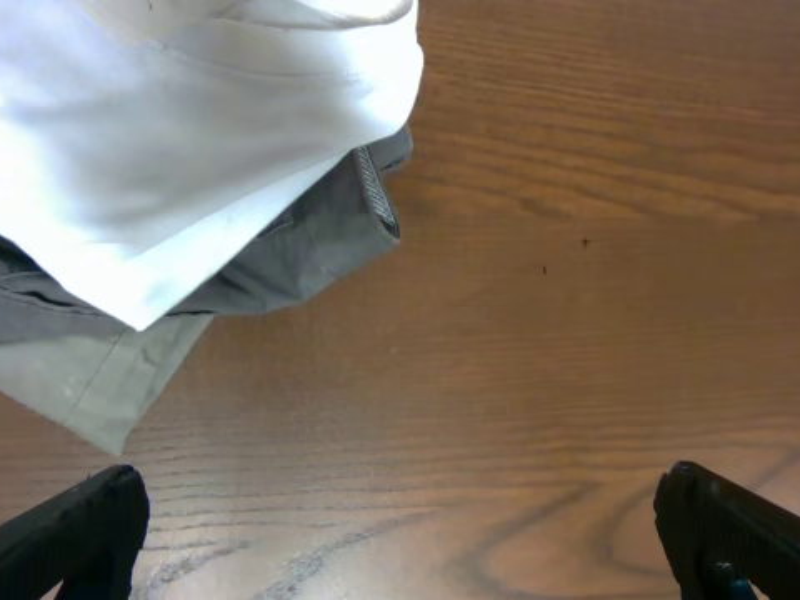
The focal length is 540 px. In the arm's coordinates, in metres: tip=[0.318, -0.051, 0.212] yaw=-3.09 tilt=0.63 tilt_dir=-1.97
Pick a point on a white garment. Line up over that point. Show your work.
White garment: pixel (120, 125)
Spot straight below the gripper: (281, 399)
Error right in the image: about -0.068 m
Error up in the image: about 0.102 m
Image right, in the arm's axes = (cos(yaw), sin(yaw)) = (cos(-3.09), sin(-3.09)) = (-0.999, -0.052)
Image up, in the arm's axes = (-sin(yaw), cos(yaw)) = (0.052, -0.999)
Move = error right * image right + error up * image up = -0.068 * (-0.999, -0.052) + 0.102 * (0.052, -0.999) = (0.073, -0.098) m
New position = tip + move = (0.318, -0.051) + (0.073, -0.098) = (0.391, -0.149) m
Distance to move = sqrt(0.073^2 + (-0.098)^2) = 0.122 m
Lined up already (within 0.02 m)? 0.122 >= 0.02, so no
